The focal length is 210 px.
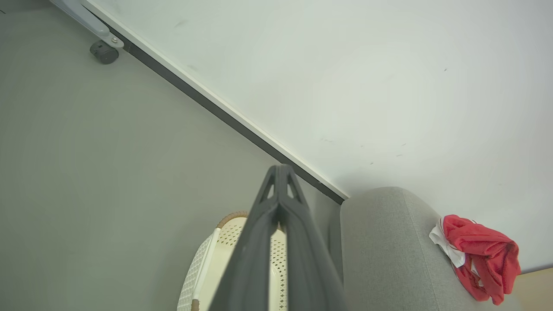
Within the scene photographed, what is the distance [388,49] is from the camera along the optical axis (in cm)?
52.5

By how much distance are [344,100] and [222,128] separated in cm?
41.6

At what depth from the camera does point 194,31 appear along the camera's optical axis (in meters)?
0.56

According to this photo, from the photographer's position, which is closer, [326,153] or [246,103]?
[246,103]

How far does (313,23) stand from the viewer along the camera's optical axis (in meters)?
0.51

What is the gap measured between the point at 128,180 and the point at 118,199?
0.157ft

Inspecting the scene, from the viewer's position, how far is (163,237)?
45.1 centimetres

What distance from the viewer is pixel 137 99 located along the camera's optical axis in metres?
0.57

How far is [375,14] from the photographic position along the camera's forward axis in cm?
48.2

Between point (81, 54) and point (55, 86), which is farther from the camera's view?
point (81, 54)

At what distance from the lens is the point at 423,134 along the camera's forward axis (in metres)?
0.66

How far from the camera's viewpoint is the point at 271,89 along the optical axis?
2.103 feet

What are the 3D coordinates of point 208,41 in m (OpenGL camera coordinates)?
(-0.194, 0.346, -0.573)

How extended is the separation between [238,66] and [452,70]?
58.6cm

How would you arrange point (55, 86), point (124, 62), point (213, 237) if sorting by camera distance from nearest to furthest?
point (213, 237)
point (55, 86)
point (124, 62)

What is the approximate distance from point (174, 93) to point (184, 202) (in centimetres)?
37.2

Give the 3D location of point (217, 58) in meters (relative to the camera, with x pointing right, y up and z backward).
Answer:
(-0.176, 0.313, -0.600)

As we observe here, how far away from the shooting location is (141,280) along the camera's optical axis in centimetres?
38.7

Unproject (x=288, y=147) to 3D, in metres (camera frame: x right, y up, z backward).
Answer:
(0.040, 0.064, -0.777)

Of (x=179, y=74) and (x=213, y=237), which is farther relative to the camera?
(x=179, y=74)

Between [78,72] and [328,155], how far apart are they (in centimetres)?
77.3

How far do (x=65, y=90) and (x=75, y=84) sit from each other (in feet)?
0.10

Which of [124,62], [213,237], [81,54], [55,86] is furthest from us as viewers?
[124,62]
